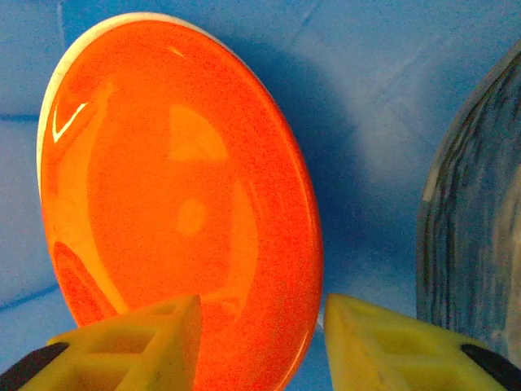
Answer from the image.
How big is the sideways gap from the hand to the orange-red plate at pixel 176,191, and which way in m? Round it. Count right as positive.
-0.04

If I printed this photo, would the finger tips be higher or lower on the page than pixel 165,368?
higher

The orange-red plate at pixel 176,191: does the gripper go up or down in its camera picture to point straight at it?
up

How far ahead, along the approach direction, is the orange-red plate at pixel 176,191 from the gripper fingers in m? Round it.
0.05

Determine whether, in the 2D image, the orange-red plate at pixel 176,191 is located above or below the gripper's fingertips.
above

